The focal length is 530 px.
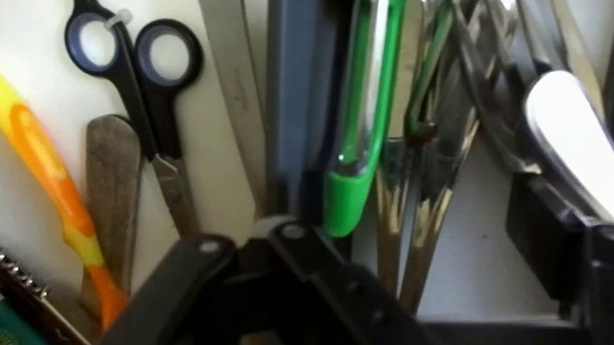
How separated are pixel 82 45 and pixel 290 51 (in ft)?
0.383

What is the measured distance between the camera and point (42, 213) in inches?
10.37

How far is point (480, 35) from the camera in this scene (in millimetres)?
168

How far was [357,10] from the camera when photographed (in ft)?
0.519

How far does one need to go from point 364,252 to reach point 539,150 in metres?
0.087

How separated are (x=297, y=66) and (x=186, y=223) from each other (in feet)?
0.360

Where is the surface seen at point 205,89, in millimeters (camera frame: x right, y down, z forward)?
(-42, -35, 220)

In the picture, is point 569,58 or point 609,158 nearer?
point 609,158

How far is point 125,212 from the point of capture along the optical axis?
0.807 feet

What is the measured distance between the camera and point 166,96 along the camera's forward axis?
22.0 cm

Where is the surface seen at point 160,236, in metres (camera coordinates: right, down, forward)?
(-0.069, 0.030, 0.252)

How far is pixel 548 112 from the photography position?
0.151m

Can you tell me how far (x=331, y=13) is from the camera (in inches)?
6.56

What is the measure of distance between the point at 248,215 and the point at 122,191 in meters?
0.059

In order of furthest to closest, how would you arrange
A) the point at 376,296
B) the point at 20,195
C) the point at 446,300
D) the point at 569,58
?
the point at 20,195 → the point at 446,300 → the point at 569,58 → the point at 376,296

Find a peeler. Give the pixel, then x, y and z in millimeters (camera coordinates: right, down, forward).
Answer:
(370, 98), at (20, -23, 162)

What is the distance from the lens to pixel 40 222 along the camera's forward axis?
265 millimetres

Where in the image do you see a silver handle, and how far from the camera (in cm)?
(589, 156), 14.6 cm

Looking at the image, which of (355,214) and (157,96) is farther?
(157,96)
